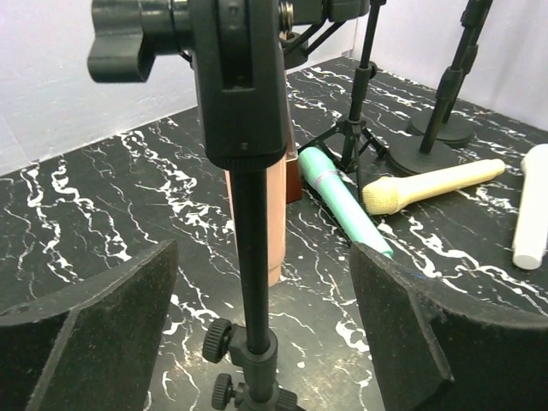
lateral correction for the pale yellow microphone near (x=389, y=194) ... right
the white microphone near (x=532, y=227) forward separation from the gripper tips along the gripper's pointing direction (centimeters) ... 15.7
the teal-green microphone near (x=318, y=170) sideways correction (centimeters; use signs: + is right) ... 7.1
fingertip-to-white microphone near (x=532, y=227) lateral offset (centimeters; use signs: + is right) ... 31.9
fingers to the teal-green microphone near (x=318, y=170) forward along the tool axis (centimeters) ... 25.4
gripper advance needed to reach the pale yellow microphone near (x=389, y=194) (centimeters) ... 20.1
